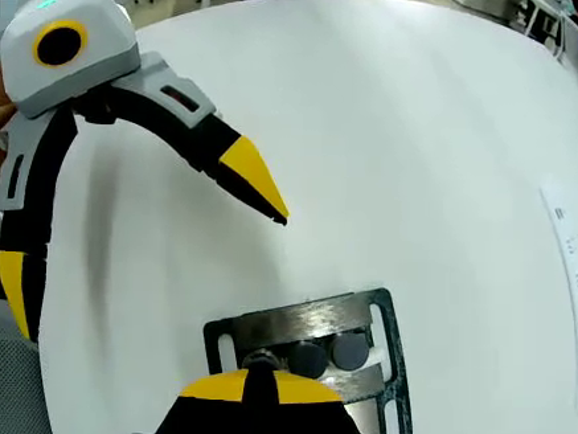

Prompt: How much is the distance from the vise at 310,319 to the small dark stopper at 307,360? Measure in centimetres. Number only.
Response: 2.9

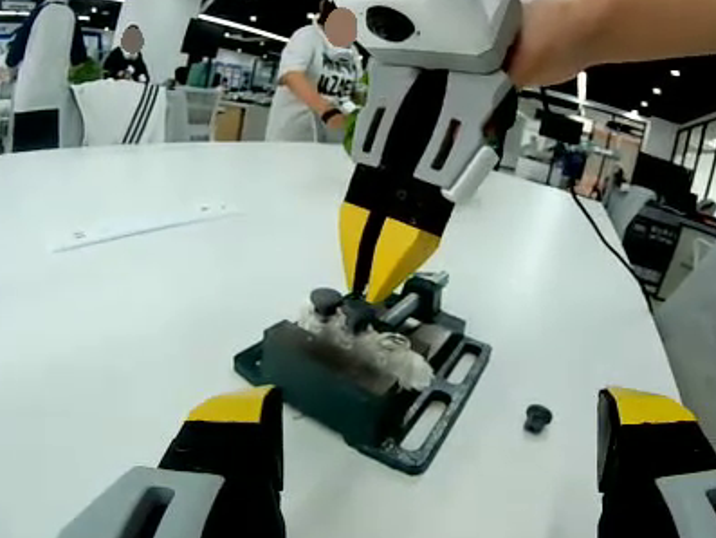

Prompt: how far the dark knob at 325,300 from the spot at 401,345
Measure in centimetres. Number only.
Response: 5.0

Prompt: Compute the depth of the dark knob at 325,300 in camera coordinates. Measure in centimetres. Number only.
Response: 22.0

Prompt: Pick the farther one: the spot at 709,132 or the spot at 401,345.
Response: spot at 709,132

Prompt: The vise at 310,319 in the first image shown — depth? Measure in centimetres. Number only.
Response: 15.2

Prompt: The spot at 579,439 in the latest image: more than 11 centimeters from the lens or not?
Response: Yes

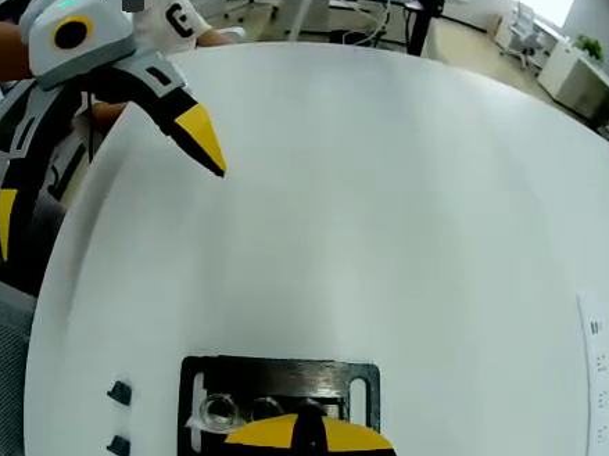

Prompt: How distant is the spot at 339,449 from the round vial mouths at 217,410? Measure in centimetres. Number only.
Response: 8.4

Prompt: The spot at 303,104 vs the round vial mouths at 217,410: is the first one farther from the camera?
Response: Yes

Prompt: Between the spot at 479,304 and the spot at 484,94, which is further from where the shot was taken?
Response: spot at 484,94

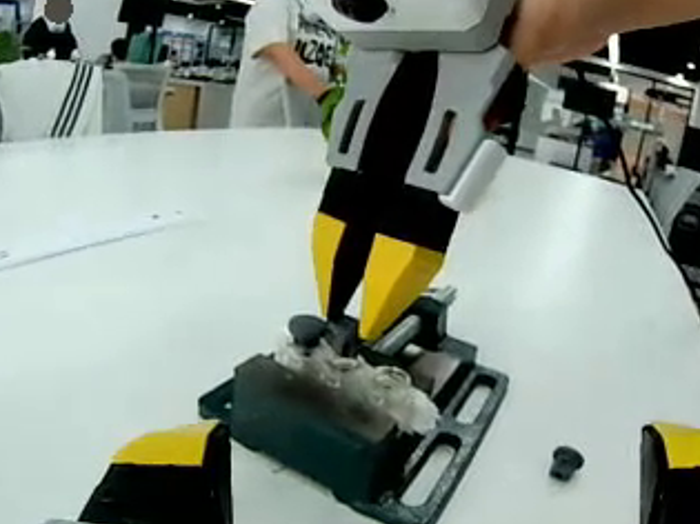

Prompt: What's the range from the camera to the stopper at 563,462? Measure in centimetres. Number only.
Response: 22.2

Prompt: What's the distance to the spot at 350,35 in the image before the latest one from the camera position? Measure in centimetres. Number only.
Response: 167.3

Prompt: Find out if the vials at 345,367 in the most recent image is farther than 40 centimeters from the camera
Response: No

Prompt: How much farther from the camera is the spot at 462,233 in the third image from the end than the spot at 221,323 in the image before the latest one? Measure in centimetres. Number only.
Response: 44.1

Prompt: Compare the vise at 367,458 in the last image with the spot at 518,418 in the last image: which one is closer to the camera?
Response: vise at 367,458 in the last image

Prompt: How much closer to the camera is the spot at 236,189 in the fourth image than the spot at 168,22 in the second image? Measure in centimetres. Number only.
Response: 366.0

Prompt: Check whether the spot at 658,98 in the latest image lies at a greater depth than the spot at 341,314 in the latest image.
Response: Yes

